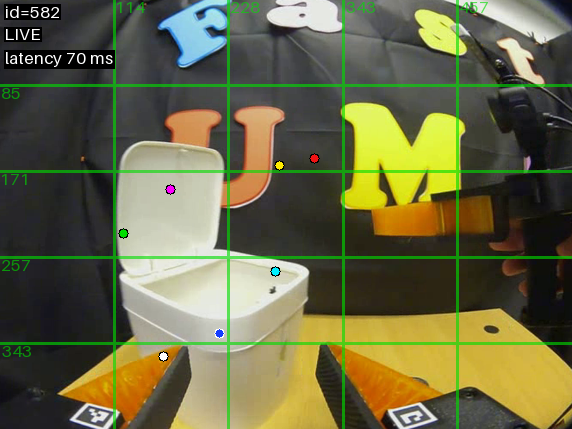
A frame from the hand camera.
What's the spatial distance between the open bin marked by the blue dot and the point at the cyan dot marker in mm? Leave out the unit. 181
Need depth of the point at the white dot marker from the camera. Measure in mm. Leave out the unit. 113
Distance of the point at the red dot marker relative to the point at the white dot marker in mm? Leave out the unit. 585
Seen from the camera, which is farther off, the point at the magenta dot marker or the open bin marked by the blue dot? point at the magenta dot marker
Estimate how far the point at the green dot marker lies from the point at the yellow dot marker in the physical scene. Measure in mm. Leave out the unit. 432
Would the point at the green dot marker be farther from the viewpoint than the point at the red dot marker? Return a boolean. false
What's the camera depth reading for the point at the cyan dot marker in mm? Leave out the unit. 387
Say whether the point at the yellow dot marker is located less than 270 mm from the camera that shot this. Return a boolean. false
